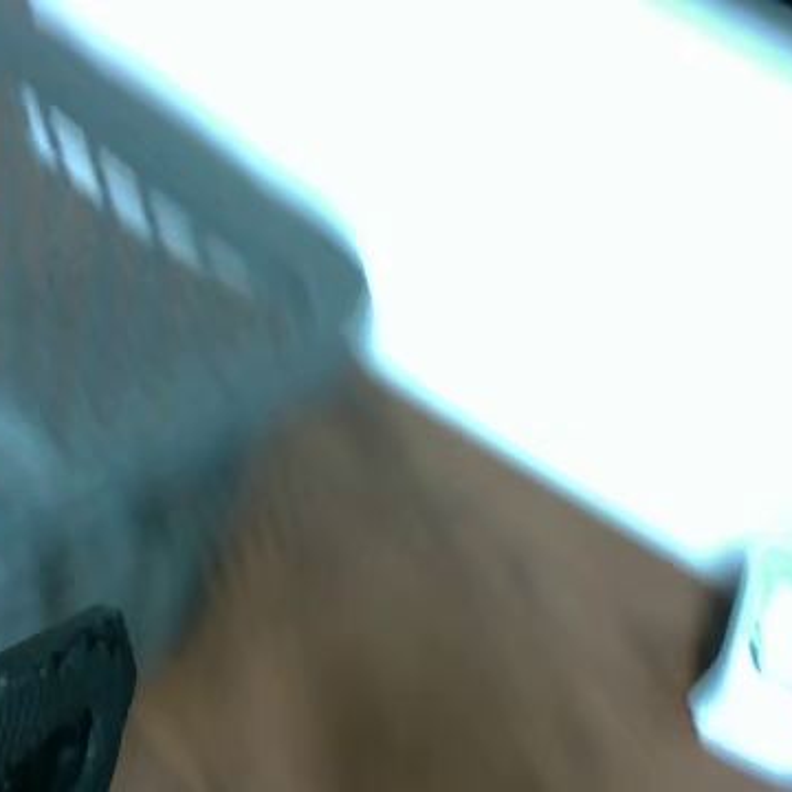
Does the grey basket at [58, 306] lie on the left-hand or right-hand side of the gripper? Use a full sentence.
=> With the gripper as reference, the grey basket at [58, 306] sits to the left.
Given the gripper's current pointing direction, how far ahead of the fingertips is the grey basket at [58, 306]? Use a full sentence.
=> Counting only the direction the gripper points, the grey basket at [58, 306] is ahead of the jaw tips by 29.1 centimetres.
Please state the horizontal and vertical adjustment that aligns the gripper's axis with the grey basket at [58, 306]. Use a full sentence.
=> To line the gripper up with the grey basket at [58, 306] in its own frame, it should move 21.8 centimetres left and 5.2 centimetres down.
